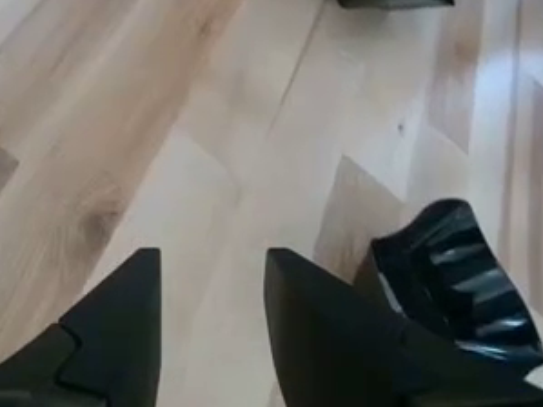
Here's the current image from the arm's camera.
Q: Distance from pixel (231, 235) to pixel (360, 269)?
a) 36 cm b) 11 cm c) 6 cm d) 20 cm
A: c
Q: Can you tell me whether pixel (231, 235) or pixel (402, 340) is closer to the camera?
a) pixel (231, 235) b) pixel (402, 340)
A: b
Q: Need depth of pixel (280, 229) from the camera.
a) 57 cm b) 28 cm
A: b
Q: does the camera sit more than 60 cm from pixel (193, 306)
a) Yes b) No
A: b
